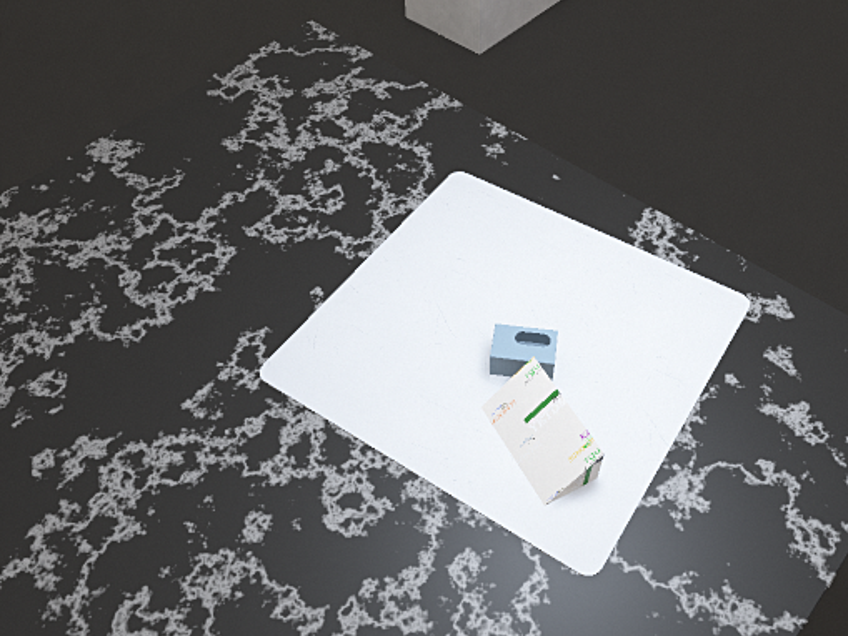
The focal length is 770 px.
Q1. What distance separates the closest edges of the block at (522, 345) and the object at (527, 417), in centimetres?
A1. Roughly 0.6 centimeters.

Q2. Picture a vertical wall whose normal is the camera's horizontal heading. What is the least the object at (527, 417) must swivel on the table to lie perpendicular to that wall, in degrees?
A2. Roughly 22°.

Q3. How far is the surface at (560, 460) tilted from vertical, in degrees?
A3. Roughly 50°.

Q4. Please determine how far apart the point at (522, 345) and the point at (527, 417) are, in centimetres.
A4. Roughly 8.9 centimeters.

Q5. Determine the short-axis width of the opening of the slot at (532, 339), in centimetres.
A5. Roughly 1.9 centimeters.

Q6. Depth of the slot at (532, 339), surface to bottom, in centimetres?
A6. Roughly 1.9 centimeters.

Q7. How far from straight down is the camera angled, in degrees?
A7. Roughly 38°.

